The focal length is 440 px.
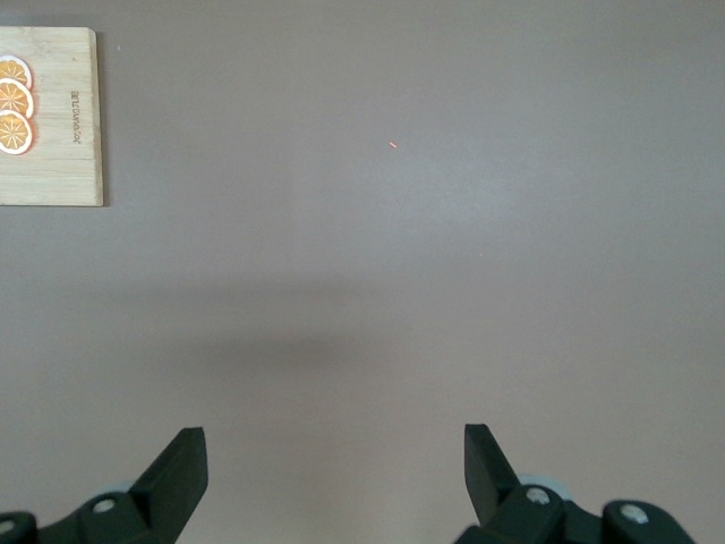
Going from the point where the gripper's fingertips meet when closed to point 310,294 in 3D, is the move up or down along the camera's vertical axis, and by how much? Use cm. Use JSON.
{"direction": "up", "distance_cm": 3.1}

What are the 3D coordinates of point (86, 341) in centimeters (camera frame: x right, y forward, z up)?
(-41.5, 64.7, -10.1)

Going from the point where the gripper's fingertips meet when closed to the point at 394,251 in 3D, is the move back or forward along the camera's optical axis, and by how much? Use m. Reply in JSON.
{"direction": "forward", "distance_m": 0.453}

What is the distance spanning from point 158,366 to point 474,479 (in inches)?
24.24

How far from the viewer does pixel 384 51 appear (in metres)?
0.59

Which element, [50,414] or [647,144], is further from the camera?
[50,414]

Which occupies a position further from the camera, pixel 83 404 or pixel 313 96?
pixel 83 404

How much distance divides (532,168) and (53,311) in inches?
28.38

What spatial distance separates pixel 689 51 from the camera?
0.57 m

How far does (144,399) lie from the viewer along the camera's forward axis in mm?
654

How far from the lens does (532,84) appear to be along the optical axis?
1.920ft

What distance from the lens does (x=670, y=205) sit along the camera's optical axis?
0.60 metres

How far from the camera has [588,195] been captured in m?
0.60

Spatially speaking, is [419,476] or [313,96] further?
[419,476]

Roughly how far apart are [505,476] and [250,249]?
55.5 centimetres

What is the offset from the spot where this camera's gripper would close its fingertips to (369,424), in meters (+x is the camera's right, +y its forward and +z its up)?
(0.018, 0.483, -0.163)

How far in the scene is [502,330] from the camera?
62.4 cm

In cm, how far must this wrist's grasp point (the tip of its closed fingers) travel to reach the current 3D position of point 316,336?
47.5

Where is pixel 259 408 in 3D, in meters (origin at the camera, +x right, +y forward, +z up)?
(-0.156, 0.650, -0.200)

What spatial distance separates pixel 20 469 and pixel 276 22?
77.0 centimetres

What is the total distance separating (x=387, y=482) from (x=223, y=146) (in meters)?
0.54

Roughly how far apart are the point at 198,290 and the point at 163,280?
0.05 metres

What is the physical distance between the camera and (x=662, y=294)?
2.000ft

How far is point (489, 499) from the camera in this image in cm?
12.1

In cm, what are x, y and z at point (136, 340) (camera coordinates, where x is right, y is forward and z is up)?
(-33.8, 64.5, -9.9)
